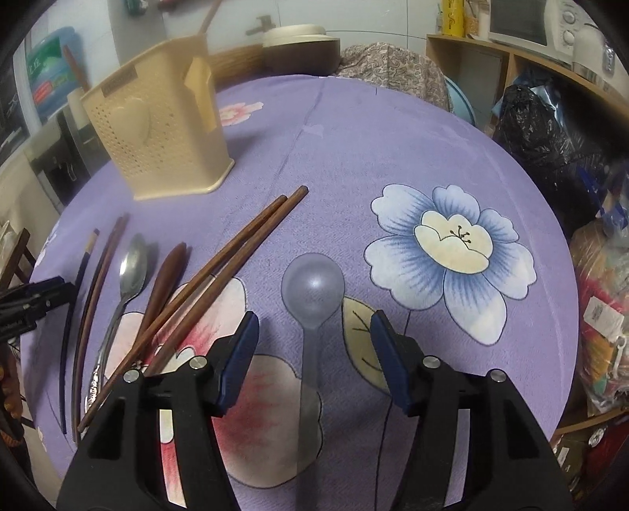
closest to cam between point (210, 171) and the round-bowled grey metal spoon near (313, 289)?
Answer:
round-bowled grey metal spoon near (313, 289)
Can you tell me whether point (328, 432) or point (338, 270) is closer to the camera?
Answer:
point (328, 432)
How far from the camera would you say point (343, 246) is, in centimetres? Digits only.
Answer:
16.2
